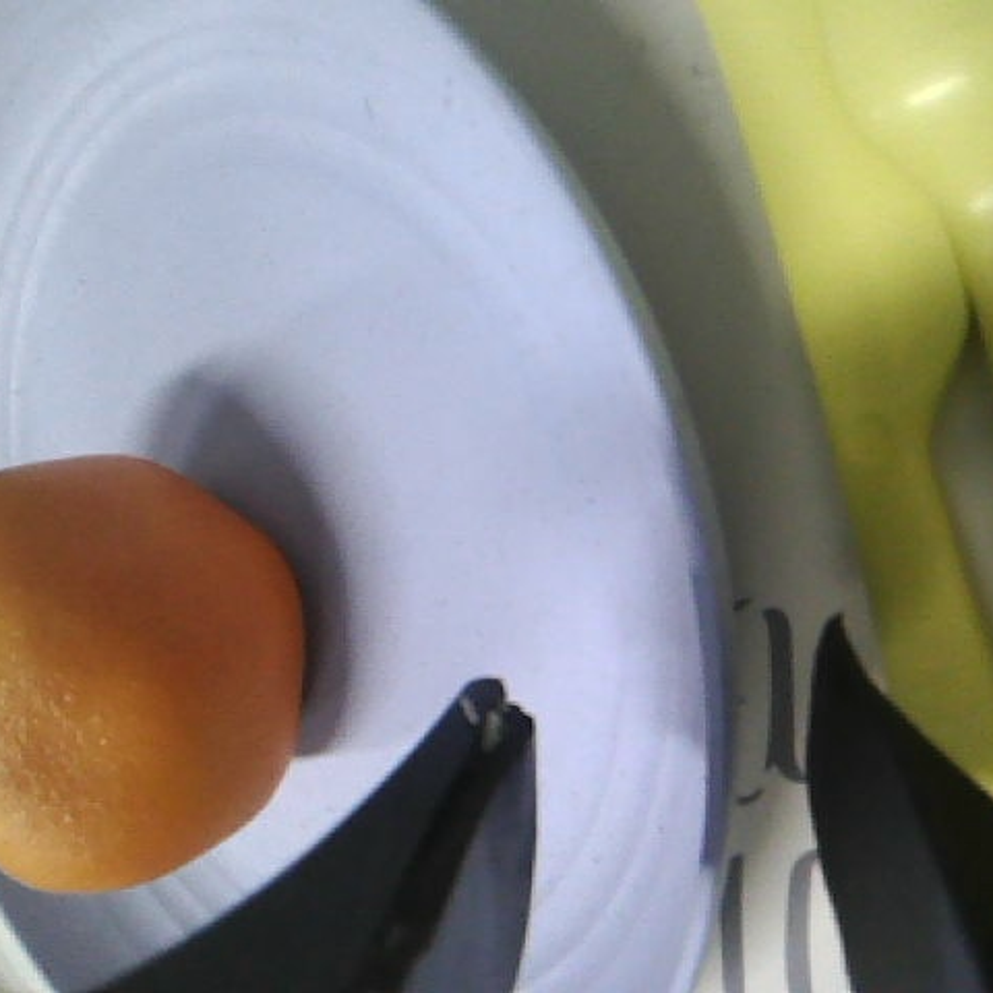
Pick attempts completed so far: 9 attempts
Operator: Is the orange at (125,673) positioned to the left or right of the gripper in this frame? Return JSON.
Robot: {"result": "left"}
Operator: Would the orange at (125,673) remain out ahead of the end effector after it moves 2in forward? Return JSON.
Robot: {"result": false}
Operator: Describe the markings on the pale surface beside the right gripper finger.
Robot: The pale surface has dark, curved strokes that look like printed lettering.
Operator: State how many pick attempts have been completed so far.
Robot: So far, 9 pick attempts have been completed.
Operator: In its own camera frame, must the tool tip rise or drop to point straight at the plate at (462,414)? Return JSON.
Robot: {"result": "up"}
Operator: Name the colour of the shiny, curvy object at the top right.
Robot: Yellow-green
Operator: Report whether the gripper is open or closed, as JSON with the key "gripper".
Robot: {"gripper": "open"}
